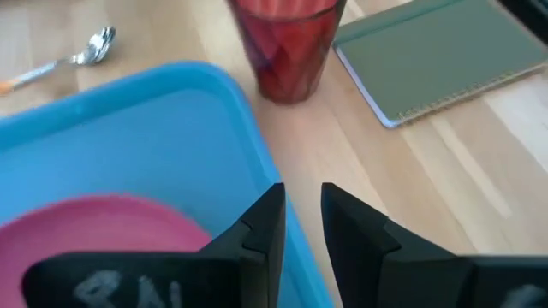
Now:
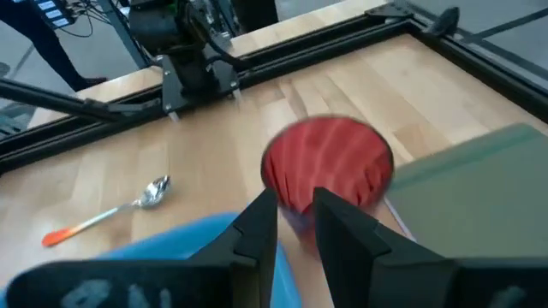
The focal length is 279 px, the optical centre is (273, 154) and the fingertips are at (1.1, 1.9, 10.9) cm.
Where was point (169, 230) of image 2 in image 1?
[121, 79]
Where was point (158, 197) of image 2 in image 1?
[104, 50]
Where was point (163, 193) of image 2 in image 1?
[109, 46]
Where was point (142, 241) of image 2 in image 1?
[91, 90]
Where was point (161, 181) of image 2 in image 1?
[106, 32]
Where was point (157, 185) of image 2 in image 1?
[103, 35]
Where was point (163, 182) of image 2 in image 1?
[109, 33]
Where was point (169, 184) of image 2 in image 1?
[115, 36]
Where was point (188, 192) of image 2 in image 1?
[136, 46]
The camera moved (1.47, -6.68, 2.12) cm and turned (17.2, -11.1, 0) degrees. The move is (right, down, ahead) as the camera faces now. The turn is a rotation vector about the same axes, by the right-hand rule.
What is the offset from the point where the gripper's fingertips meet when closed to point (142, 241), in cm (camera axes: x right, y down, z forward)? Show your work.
Same point in image 1: (91, 90)
Lens distortion: small
Corrected for the turn = (91, 90) rotated by (-17.2, 11.1, 0) degrees = (163, 177)
Disparity in y = 177 - 241 = -64 px
Pixels from centre = 177 - 154 = 23 px
Depth = (focal length * move down - pixels from centre * move ahead) / disparity = (279 * (-6.68) - 23 * 2.12) / (-64) = (-1863.72 - 48.76) / (-64) = -1912.48 / (-64) = 29.9 cm
Right of the camera: about -14.2 cm
Down from the camera: about 9.4 cm
Offset = (right, down, depth) - fingertips = (-14.2, 9.4, 29.9) - (1.1, 1.9, 10.9) = (-15.3, 7.5, 19.0) cm
Is that point where the fingertips would close? no
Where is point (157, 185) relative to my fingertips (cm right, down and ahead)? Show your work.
Same point in image 1: (103, 35)
Lens distortion: small
Corrected for the turn = (103, 35) rotated by (-17.2, 11.1, 0) degrees = (179, 131)
Disparity in y = 131 - 185 = -54 px
Pixels from centre = 131 - 154 = -23 px
Depth = (focal length * move down - pixels from centre * move ahead) / disparity = (279 * (-6.68) - (-23) * 2.12) / (-54) = (-1863.72 - (-48.76)) / (-54) = -1814.96 / (-54) = 33.6 cm
Right of the camera = (x - centre x) * depth / focal length = (157 - 273) * 33.6 / 279 = -14.0 cm
Down from the camera = (y - centre y) * depth / focal length = (185 - 154) * 33.6 / 279 = 3.7 cm
Offset = (right, down, depth) - fingertips = (-14.0, 3.7, 33.6) - (1.1, 1.9, 10.9) = (-15.1, 1.8, 22.7) cm
Is that point where the fingertips would close? no
